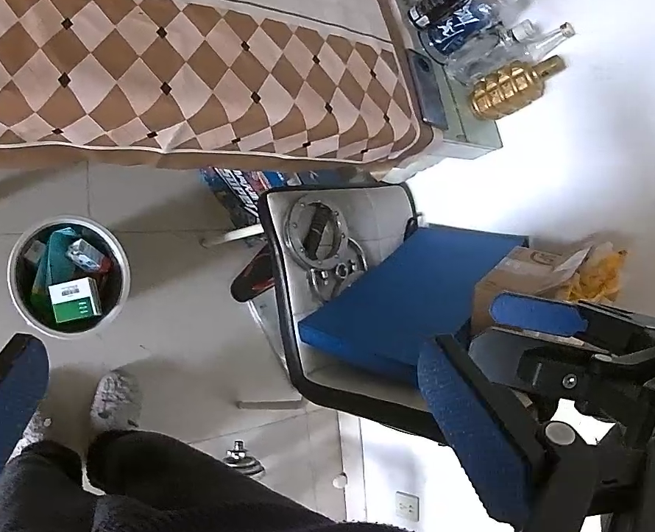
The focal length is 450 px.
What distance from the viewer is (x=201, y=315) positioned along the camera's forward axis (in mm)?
1214

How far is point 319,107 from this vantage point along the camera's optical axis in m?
0.601

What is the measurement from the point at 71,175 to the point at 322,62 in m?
0.787

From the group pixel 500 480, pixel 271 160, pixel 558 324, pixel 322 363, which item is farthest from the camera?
pixel 322 363

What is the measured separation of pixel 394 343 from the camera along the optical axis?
0.720m

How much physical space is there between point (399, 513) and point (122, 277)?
3.624ft

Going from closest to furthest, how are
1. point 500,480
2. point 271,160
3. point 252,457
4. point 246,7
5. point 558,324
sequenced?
point 500,480 → point 558,324 → point 246,7 → point 271,160 → point 252,457

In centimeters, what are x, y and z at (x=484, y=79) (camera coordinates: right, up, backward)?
(34.2, 36.7, -83.0)

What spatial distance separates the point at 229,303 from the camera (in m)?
1.274

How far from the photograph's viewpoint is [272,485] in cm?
127.9

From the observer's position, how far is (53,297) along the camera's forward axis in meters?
0.739

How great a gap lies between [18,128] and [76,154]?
0.105 metres

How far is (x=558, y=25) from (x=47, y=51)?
0.937 m

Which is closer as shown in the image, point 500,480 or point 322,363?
point 500,480

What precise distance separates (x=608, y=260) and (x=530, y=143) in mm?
339

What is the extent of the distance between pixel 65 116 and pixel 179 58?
0.159 m

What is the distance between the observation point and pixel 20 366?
8.6 cm

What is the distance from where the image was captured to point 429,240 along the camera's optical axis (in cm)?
103.5

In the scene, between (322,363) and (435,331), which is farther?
(322,363)

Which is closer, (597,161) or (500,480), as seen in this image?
(500,480)

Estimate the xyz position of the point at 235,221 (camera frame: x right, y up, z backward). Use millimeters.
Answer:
(-270, 130, -1297)

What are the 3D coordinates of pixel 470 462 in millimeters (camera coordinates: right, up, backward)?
(35, -46, -94)

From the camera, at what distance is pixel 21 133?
1.316 ft
